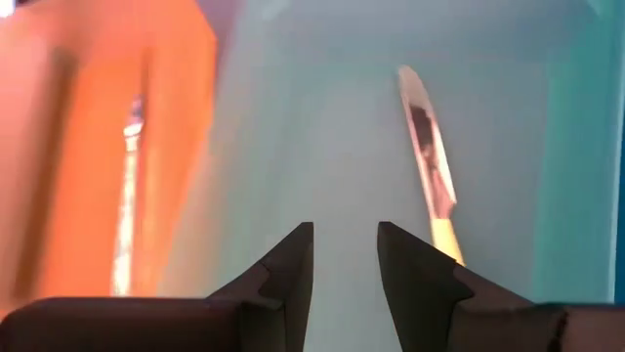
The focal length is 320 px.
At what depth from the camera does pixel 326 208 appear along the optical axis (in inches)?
8.30

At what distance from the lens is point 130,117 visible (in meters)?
0.285

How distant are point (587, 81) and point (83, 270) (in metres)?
0.380

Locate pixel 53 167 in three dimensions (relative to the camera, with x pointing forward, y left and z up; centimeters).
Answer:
(29.9, 25.0, 1.1)

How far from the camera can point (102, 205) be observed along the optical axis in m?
0.271

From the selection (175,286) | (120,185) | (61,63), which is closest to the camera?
(175,286)

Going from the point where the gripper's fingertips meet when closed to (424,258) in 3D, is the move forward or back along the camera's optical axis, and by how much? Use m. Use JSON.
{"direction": "back", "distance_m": 0.033}

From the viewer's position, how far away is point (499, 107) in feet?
0.636

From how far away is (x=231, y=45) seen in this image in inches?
10.90

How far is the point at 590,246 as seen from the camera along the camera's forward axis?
16.0 centimetres

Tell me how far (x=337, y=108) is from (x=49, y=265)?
28.0 centimetres

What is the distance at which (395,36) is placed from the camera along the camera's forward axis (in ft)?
0.750

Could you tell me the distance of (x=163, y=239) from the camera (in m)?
0.237

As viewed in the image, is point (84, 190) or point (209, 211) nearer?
point (209, 211)

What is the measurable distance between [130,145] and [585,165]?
327 mm

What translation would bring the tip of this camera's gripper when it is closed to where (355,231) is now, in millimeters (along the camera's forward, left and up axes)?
(92, -16, -14)

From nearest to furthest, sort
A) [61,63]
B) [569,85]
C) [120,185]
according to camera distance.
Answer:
[569,85] < [120,185] < [61,63]

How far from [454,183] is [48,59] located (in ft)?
1.263

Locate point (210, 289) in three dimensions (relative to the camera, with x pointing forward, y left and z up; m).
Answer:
(0.217, 0.072, -0.076)

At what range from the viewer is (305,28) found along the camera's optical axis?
256mm

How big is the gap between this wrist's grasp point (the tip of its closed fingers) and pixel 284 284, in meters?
0.049

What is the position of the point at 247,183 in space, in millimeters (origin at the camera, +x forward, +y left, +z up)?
(233, 50, -3)

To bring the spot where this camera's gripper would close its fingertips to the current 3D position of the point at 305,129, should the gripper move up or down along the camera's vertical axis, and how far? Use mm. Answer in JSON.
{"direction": "up", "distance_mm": 55}

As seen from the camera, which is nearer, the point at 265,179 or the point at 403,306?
the point at 403,306

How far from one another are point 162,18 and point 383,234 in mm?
289

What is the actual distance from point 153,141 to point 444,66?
0.236 meters
